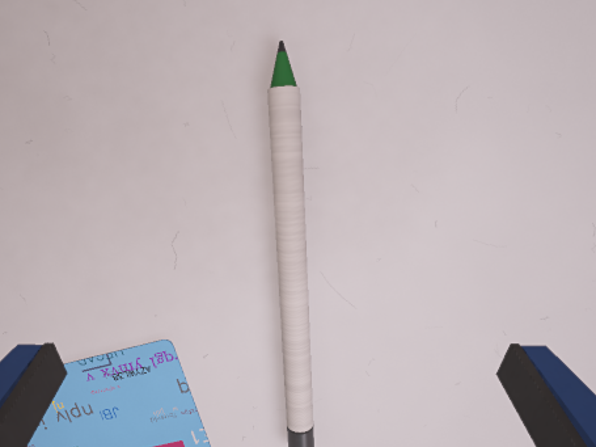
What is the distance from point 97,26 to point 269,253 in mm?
92

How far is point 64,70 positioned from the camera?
0.131 m

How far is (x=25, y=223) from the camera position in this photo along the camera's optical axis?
0.457 feet

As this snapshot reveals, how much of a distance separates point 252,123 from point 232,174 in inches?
0.71

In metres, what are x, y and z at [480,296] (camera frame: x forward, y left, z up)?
(0.142, -0.065, -0.027)

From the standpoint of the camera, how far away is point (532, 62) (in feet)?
0.426

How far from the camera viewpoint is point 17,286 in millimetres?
143

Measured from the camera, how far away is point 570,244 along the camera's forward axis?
0.456ft

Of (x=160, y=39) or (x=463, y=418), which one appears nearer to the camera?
(x=160, y=39)

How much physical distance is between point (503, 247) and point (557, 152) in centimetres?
3.4

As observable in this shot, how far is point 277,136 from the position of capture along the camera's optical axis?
0.409 feet

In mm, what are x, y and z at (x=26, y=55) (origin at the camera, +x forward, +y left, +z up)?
(130, 89, 55)

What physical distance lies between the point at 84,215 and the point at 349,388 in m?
0.117

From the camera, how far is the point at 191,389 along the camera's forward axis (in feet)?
0.489

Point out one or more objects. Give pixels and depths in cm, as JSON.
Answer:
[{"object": "card", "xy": [115, 420], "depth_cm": 15.1}, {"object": "pen", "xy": [291, 254], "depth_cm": 13.0}]

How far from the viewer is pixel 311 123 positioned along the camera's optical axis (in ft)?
0.437
